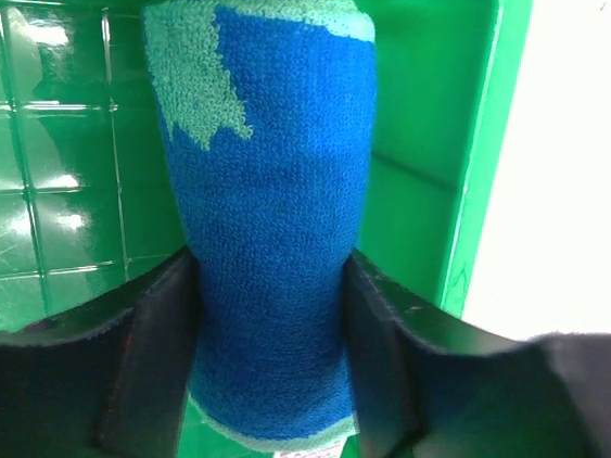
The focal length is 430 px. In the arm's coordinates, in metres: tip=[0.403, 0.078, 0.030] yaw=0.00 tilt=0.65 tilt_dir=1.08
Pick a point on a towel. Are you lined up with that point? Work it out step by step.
Towel: at (263, 72)
Where the gripper would land if lowered straight down: (272, 250)
Offset right in the image ≈ -0.012 m
Offset up in the image ≈ 0.061 m
Image right, in the arm's axes = (cos(yaw), sin(yaw)) = (cos(0.00), sin(0.00)) = (1.000, 0.000)
Image up, in the arm's axes = (-sin(yaw), cos(yaw)) = (0.000, 1.000)
Move = offset right * image right + offset up * image up = -0.012 * (1.000, 0.000) + 0.061 * (0.000, 1.000) = (-0.012, 0.061) m
Goal = tip + move = (0.403, 0.078) + (-0.012, 0.061) = (0.391, 0.139) m
Length of the move = sqrt((-0.012)^2 + 0.061^2) = 0.062 m
Lined up (within 0.02 m)? 0.062 >= 0.02, so no
